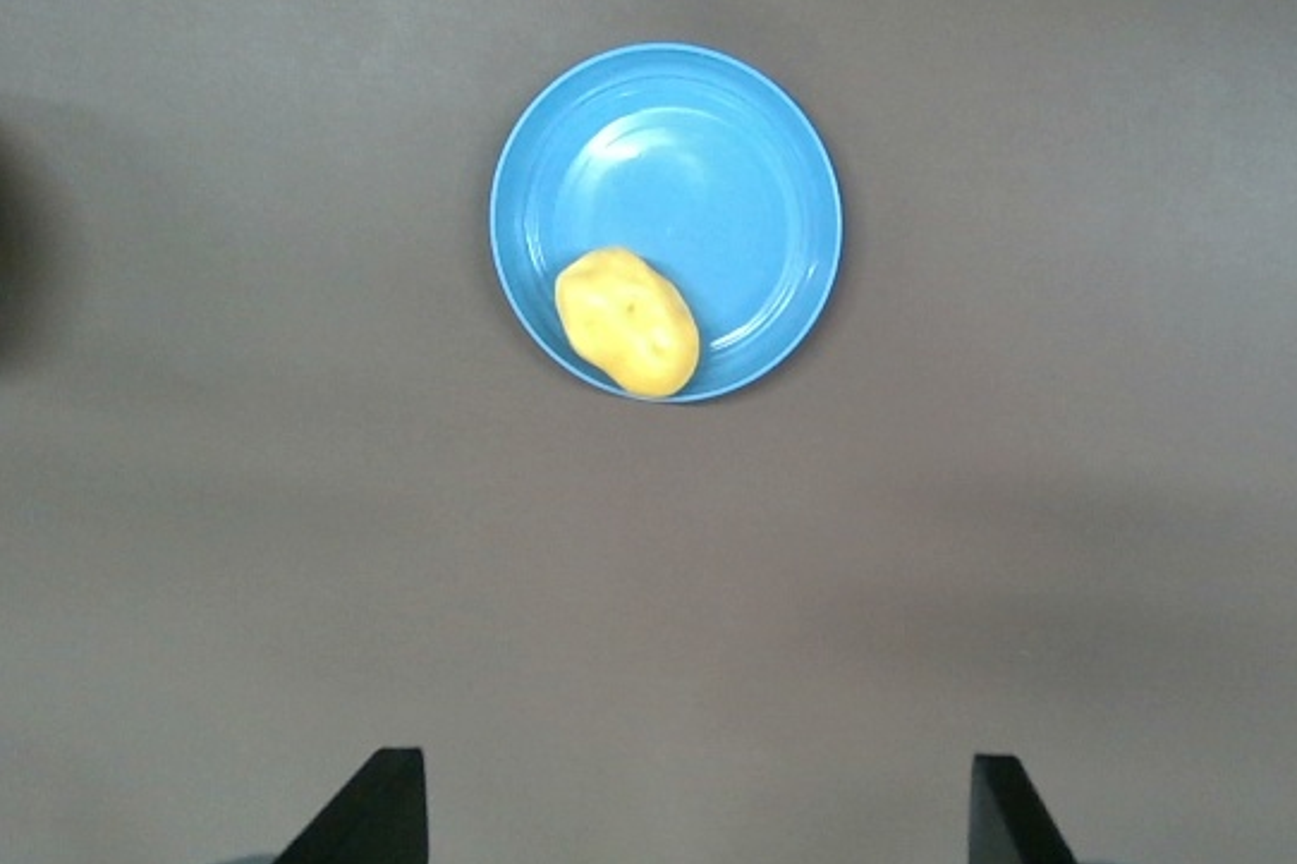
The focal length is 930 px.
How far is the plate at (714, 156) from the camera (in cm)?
52.5
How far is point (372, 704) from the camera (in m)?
0.613
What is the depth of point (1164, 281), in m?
0.557
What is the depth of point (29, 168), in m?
0.532
